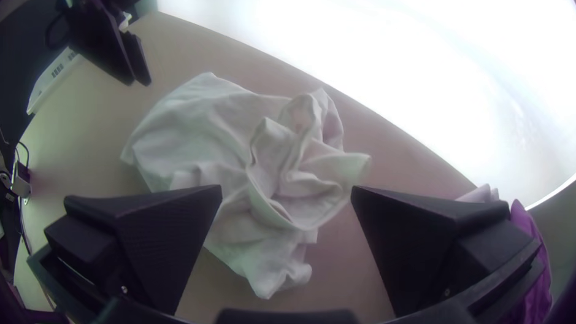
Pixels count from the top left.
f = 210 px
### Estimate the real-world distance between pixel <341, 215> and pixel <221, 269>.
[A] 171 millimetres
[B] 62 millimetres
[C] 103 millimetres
A

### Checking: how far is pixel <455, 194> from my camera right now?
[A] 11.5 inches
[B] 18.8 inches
A

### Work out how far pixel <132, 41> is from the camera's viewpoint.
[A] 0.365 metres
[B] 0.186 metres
B

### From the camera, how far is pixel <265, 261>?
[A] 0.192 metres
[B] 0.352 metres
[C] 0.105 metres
A

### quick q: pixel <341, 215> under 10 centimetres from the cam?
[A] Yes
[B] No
B

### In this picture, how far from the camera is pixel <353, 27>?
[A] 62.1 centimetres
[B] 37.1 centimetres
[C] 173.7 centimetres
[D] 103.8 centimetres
B

